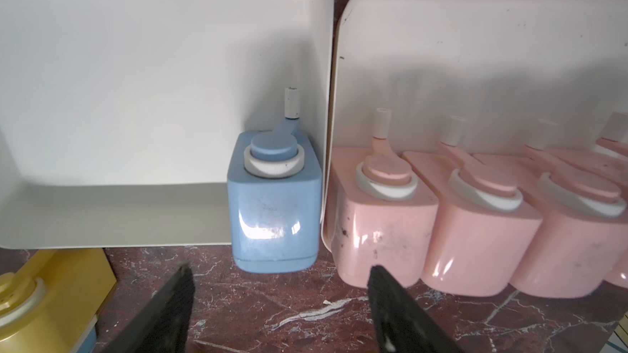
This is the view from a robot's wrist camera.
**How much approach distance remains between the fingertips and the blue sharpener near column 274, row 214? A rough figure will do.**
39 millimeters

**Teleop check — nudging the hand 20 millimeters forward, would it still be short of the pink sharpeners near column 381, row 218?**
yes

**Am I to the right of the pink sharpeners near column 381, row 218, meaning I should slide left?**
no

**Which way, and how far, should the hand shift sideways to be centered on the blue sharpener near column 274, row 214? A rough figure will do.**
4 millimeters left

